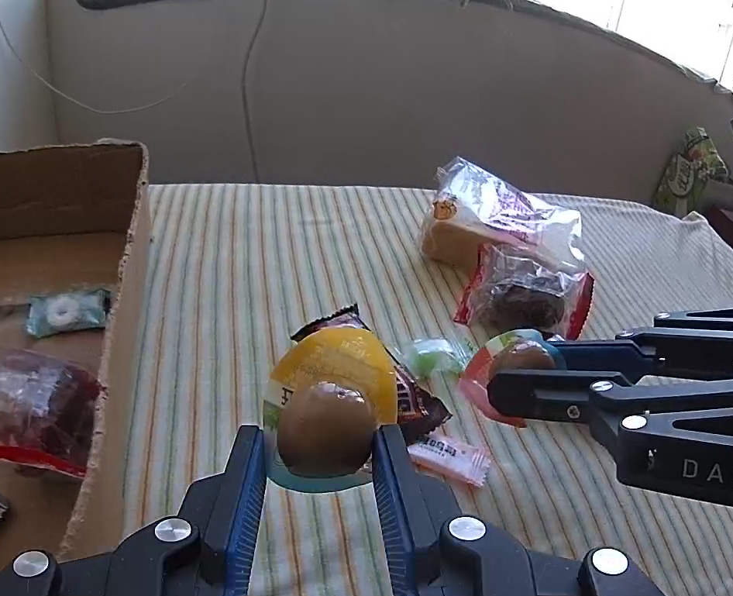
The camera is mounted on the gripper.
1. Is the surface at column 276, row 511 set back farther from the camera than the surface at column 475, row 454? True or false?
False
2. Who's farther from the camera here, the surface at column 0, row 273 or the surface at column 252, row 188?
The surface at column 252, row 188
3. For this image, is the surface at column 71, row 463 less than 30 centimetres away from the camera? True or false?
True
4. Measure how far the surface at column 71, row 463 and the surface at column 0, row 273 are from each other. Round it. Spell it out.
Seventeen centimetres
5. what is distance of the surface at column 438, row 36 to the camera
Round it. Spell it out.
Sixty-three centimetres
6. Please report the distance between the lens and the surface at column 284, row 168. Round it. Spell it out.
Seventy-one centimetres
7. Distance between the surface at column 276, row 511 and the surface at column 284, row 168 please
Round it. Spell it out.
Sixty-two centimetres
